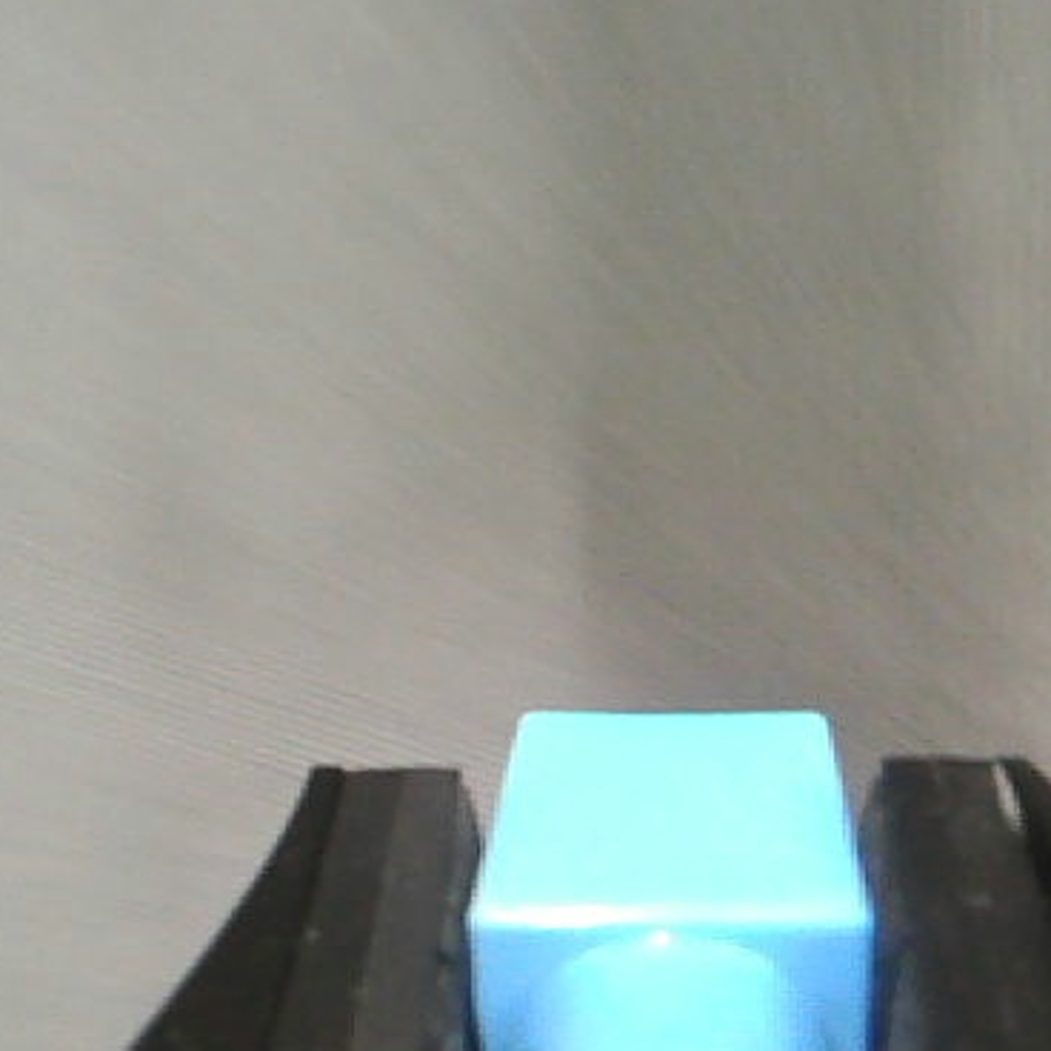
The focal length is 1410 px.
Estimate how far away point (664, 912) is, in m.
0.091
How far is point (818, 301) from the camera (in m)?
0.202
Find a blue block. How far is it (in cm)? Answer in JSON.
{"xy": [666, 843], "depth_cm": 9.7}
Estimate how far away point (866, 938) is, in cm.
9.2
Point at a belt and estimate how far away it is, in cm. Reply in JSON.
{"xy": [1038, 278], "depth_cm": 19.8}
